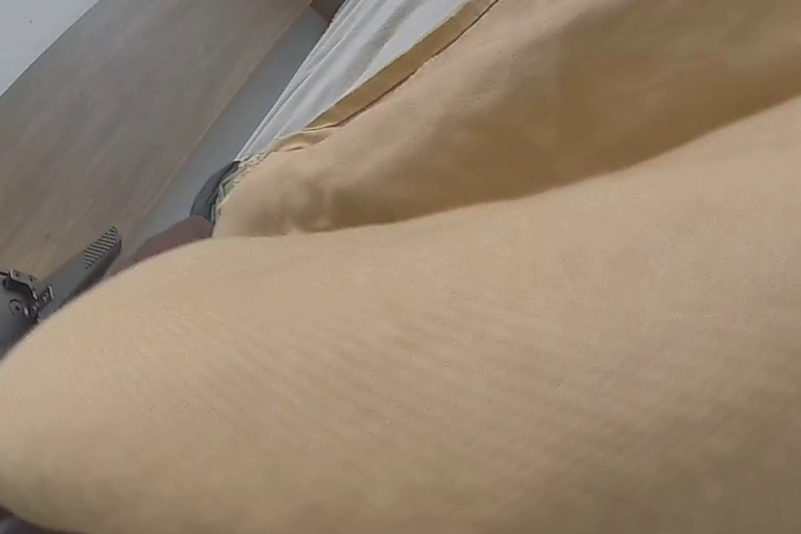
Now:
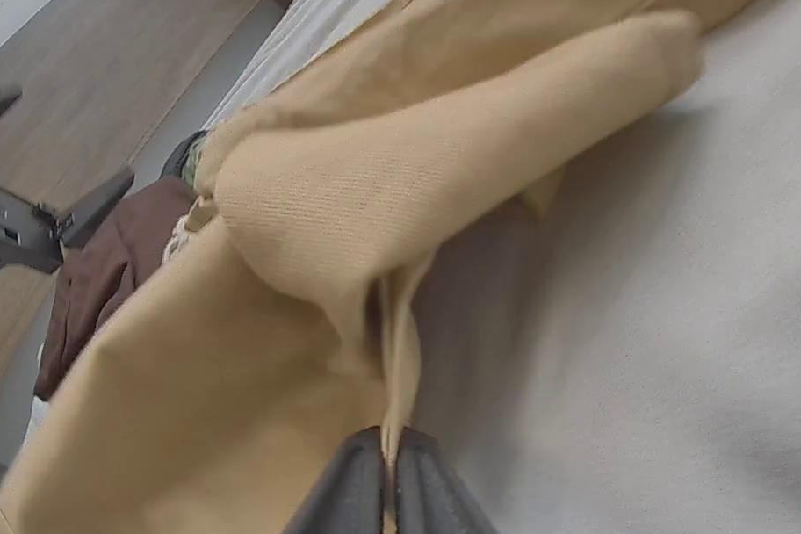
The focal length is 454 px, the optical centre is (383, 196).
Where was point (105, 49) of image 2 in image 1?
[139, 67]
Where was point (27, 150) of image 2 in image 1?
[54, 177]
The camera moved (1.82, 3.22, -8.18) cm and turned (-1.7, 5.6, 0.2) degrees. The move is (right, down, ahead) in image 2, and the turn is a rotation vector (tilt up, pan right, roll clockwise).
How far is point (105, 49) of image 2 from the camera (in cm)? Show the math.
Same point in image 1: (139, 67)
Lens distortion: too large to triangulate
Estimated depth ≈ 91.9 cm
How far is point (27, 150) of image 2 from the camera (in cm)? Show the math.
Same point in image 1: (54, 177)
Lens distortion: too large to triangulate
Estimated depth ≈ 77.6 cm
